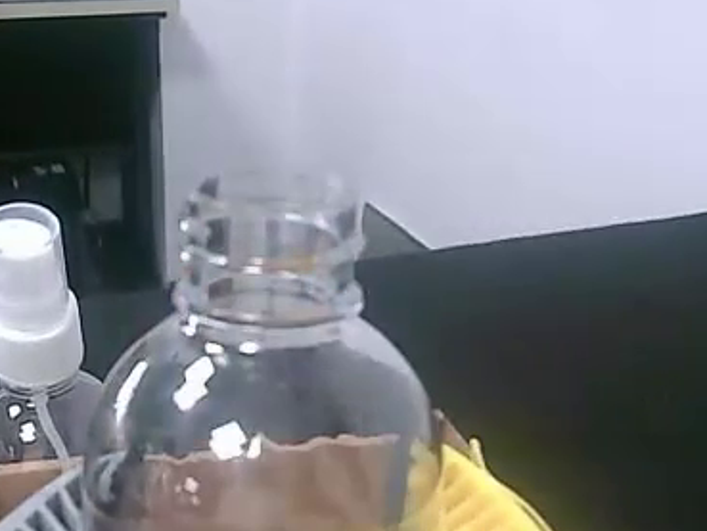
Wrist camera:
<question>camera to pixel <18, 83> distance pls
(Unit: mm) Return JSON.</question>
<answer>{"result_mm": 1470}</answer>
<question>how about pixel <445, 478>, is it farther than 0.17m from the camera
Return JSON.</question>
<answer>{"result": false}</answer>
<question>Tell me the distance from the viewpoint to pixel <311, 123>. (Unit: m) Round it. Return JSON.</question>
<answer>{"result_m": 1.56}</answer>
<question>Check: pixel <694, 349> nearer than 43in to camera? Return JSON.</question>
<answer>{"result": true}</answer>
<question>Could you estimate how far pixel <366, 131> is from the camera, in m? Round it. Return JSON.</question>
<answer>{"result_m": 1.43}</answer>
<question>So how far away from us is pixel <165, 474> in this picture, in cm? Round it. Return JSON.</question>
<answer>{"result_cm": 9}</answer>
